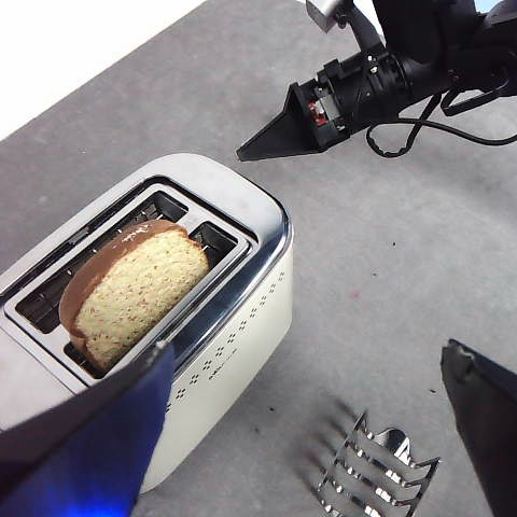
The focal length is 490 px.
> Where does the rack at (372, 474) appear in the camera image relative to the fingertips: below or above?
below
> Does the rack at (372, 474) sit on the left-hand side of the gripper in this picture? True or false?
false
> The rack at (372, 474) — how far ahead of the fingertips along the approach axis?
around 247 mm
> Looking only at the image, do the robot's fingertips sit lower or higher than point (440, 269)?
lower
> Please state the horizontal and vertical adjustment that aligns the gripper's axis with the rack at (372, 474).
right 59 mm, then down 280 mm
